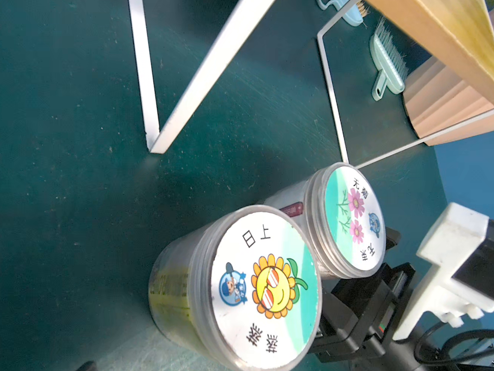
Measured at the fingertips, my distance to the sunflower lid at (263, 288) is 1.5 in.
